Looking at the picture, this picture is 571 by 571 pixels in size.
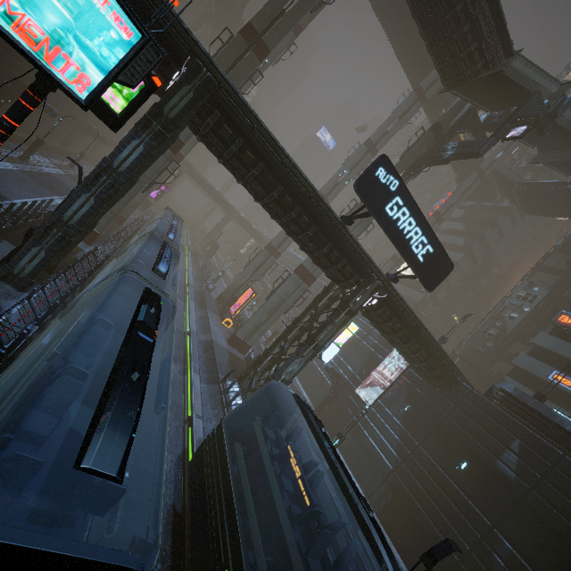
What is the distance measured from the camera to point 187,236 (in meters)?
66.8

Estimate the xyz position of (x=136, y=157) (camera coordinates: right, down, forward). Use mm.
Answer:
(-6183, -5297, 11812)

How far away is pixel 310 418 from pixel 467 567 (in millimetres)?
16530

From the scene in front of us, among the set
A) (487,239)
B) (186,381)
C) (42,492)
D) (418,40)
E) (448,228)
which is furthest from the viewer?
(448,228)

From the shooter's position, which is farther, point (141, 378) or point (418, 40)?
point (418, 40)

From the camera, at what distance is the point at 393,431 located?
24203 millimetres

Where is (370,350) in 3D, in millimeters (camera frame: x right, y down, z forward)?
(9303, 7062, 31172)

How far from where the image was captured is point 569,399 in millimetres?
25578

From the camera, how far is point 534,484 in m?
17.0

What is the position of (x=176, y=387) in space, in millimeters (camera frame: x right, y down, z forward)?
(-6532, 6105, 17062)

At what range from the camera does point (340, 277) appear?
1673 centimetres

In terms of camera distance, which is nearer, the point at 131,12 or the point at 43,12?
the point at 43,12

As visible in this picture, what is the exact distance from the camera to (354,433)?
26.6 m

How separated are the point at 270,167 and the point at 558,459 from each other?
76.6 ft

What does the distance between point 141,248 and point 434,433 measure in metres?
24.9

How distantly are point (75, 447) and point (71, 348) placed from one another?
7.25ft

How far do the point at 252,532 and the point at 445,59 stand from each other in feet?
97.3

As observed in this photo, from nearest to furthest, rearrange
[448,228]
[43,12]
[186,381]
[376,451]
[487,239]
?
[43,12]
[186,381]
[376,451]
[487,239]
[448,228]

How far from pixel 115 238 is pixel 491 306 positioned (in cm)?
5907

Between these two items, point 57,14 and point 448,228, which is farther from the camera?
point 448,228

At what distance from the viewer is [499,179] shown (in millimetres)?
42750

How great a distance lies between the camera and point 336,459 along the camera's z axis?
8.53m

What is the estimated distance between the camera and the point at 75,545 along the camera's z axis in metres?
2.84
